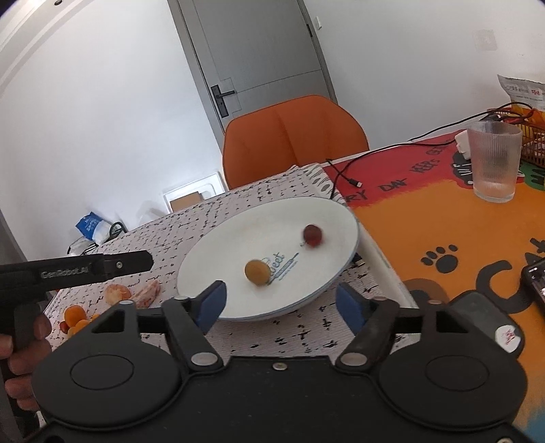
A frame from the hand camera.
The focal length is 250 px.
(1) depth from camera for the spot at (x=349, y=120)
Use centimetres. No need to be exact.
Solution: 76
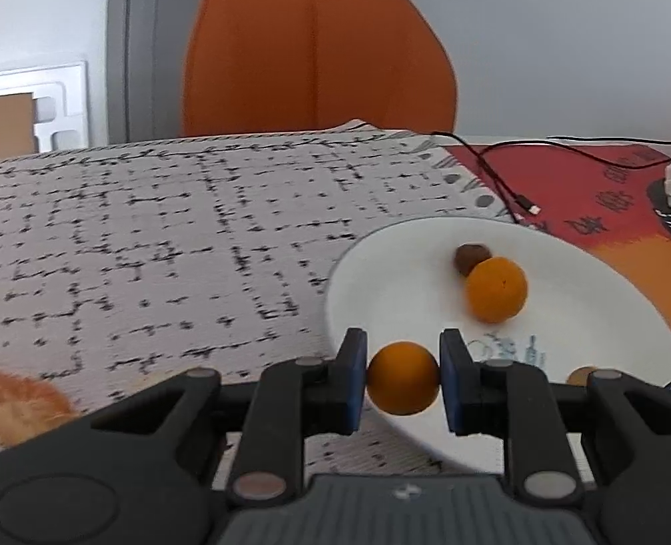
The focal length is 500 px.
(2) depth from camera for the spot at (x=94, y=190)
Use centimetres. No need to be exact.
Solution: 37
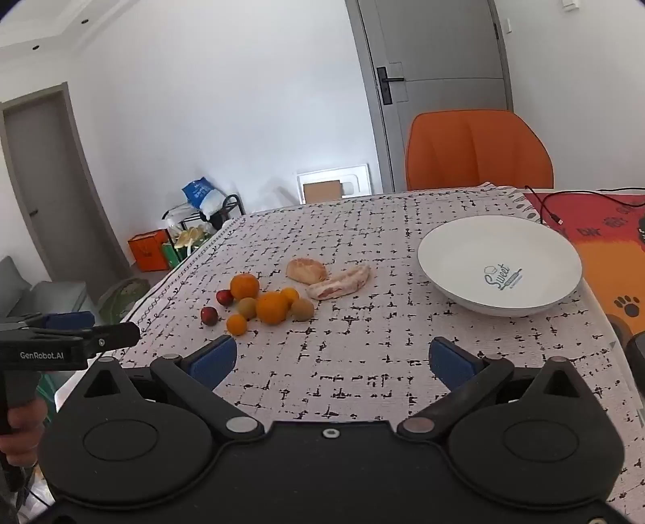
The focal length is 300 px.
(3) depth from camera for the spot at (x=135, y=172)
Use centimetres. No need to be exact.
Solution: 207
